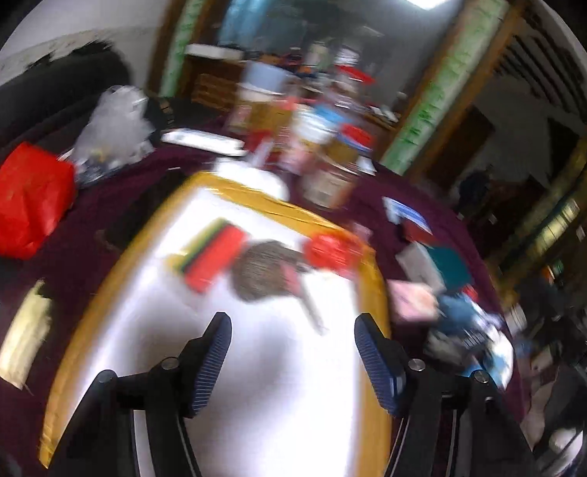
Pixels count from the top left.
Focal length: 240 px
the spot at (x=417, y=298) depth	28.8 cm.
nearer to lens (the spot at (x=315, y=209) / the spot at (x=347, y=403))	The spot at (x=347, y=403).
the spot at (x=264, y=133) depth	35.5 cm.
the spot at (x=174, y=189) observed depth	27.4 cm.
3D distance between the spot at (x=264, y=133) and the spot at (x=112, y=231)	26.5 cm.
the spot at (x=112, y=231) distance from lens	19.8 cm.
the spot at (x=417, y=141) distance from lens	123.1 cm.
